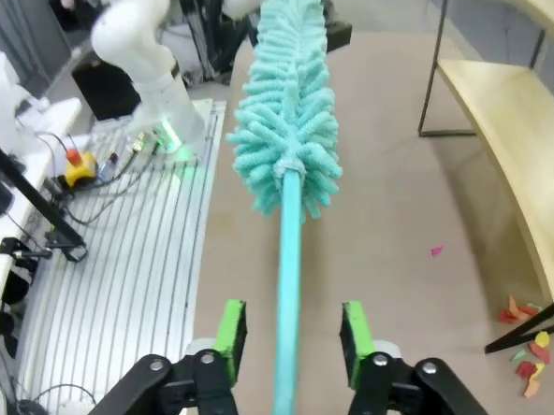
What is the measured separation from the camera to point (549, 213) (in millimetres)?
247

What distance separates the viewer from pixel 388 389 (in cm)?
8.5

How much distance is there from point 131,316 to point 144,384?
64.8 cm

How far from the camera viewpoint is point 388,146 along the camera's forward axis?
0.55 metres

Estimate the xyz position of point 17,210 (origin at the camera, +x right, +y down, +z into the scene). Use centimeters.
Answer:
(-74.6, 0.2, 78.1)

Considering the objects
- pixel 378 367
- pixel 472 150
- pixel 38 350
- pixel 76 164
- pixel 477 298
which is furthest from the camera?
pixel 76 164

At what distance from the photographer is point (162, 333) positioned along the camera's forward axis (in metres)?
0.61

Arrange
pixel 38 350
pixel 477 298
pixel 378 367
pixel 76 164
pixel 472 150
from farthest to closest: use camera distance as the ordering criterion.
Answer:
pixel 76 164 → pixel 38 350 → pixel 472 150 → pixel 477 298 → pixel 378 367

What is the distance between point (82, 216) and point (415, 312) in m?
0.84

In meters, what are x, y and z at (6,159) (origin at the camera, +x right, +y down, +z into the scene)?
(-0.465, -0.088, 0.452)

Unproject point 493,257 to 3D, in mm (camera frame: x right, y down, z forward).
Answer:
(292, 65, 392)

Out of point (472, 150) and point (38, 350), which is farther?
point (38, 350)

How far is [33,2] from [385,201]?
331.1 cm

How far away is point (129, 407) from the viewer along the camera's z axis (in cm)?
7.5

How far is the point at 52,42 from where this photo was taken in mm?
2432

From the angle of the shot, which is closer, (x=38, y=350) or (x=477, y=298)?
(x=477, y=298)

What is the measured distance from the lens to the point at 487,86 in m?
0.36

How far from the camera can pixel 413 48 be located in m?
0.70

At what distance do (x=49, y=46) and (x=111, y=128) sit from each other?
2.44 metres

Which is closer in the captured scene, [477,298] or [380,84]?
[477,298]

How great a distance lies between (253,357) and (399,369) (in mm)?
348

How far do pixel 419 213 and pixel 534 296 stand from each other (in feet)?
0.68

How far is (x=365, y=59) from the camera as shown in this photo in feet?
2.35
